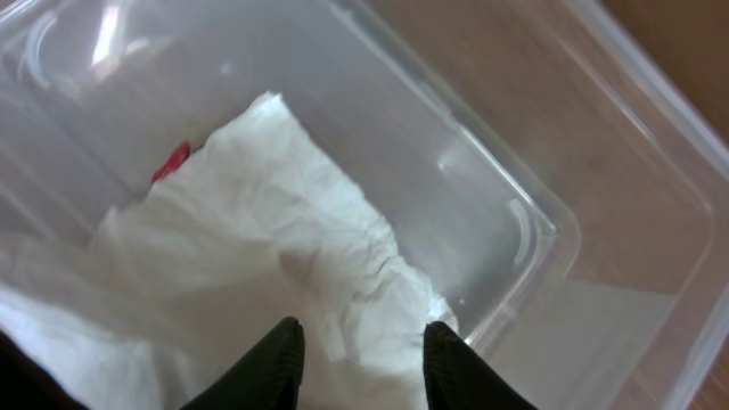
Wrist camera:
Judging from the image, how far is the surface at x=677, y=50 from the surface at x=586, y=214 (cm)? 14.2 cm
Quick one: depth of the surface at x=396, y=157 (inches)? 8.7 in
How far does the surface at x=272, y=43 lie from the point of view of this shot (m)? 0.218 m
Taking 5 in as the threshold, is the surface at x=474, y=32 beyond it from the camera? yes
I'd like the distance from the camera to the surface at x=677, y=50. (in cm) 24.7 cm
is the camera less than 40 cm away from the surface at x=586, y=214 yes
